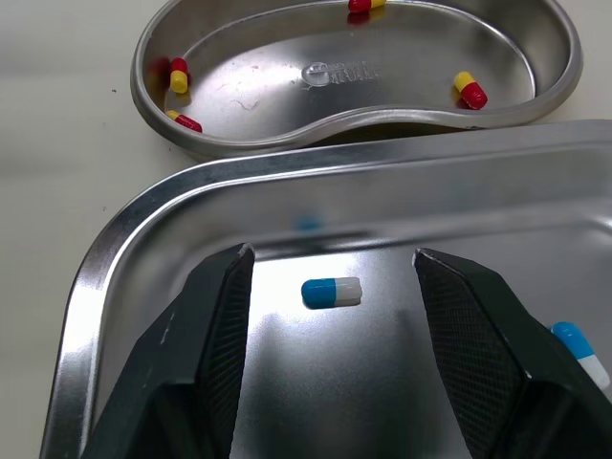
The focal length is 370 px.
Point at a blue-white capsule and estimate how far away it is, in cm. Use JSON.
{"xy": [333, 293], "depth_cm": 12.6}
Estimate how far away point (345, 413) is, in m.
0.112
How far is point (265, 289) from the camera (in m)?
0.130
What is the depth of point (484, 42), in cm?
19.1
